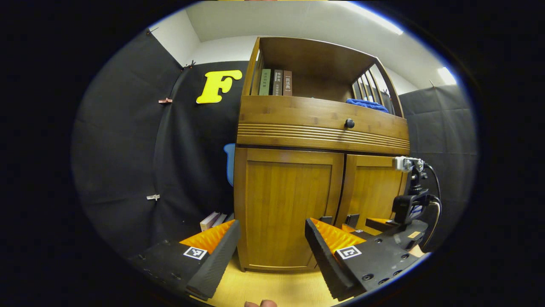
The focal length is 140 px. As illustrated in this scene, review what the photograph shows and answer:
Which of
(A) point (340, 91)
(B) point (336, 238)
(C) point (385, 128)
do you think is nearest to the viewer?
(B) point (336, 238)

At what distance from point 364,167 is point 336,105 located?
20.1 centimetres

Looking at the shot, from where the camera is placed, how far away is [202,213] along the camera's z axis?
0.738 m

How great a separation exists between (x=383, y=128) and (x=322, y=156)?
0.743 feet

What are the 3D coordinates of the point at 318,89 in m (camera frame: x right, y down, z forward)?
(0.268, -0.436, 0.668)

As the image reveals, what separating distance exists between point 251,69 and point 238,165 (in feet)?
1.160

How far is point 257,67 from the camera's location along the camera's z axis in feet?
1.425

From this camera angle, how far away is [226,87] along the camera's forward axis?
28.84 inches

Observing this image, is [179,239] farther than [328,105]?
Yes

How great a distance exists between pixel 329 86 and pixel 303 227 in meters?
0.819

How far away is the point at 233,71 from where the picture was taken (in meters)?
0.740

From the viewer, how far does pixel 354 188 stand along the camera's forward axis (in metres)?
0.303

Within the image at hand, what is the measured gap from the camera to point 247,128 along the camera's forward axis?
0.318 meters

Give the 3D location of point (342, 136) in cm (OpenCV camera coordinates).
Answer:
(17.3, -5.5, 30.1)

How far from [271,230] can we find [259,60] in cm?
71.2

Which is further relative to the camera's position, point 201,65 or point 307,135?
point 201,65

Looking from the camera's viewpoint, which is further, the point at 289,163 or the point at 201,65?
the point at 201,65

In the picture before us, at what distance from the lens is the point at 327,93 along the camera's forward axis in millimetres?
666

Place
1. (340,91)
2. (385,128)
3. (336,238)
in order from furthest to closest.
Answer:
(340,91) > (385,128) > (336,238)

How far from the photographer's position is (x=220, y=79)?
731mm

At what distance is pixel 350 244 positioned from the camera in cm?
7.2

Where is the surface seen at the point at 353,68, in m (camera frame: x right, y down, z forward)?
(0.437, -0.530, 0.486)

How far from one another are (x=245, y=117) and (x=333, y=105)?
0.748 ft
